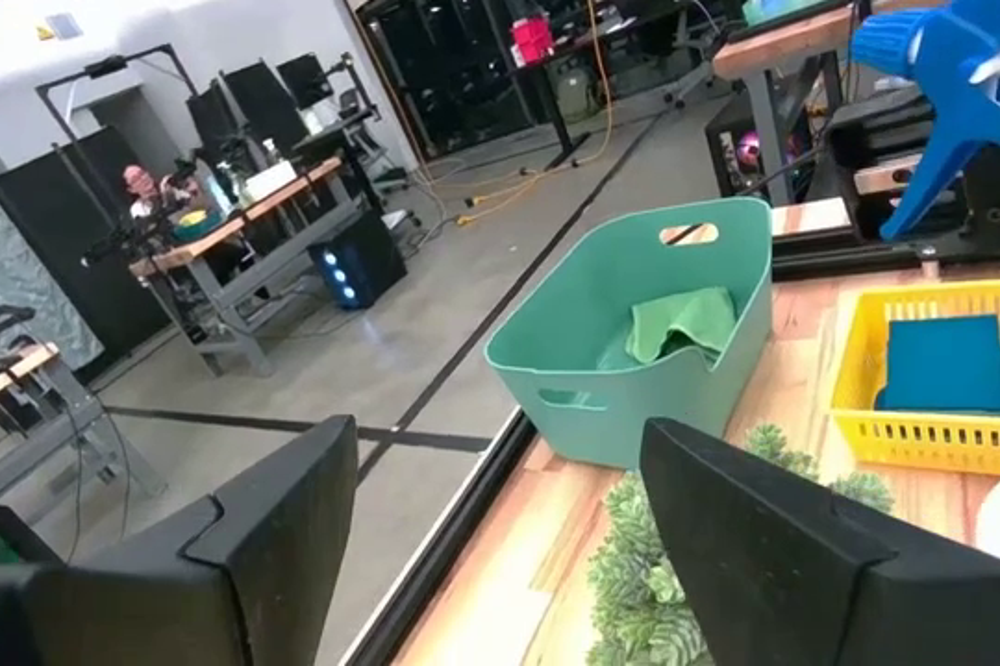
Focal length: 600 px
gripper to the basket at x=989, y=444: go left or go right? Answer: Pretty sure it's right.
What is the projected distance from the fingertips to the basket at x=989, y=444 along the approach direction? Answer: Close to 21.2 centimeters.
